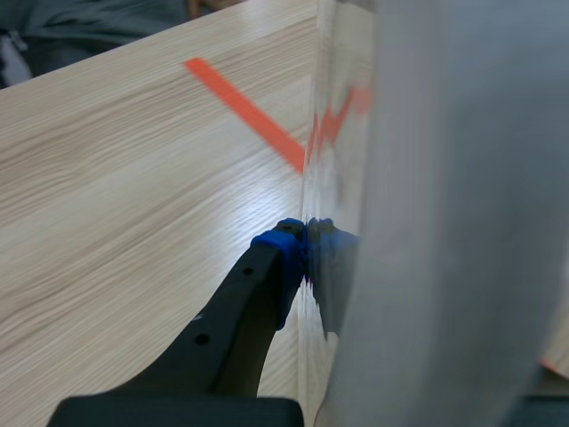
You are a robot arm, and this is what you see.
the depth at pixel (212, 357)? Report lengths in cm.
6.9 cm or so.
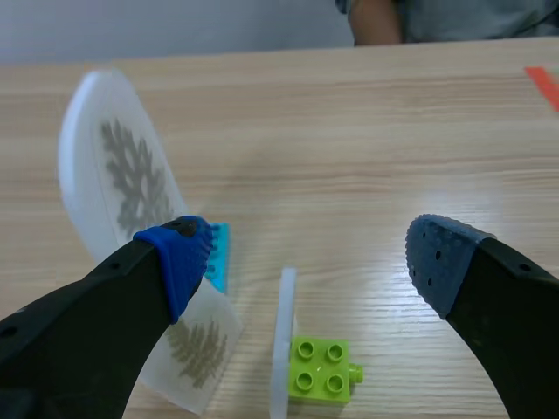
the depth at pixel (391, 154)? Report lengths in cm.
30.7 cm or so.
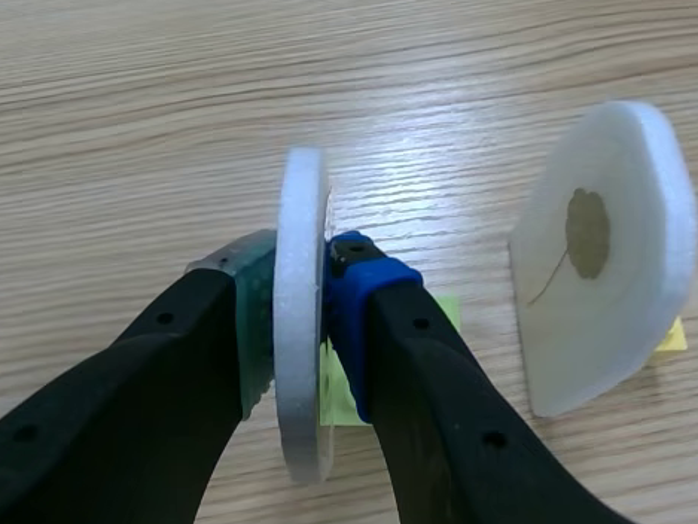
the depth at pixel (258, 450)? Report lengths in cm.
16.8 cm or so.
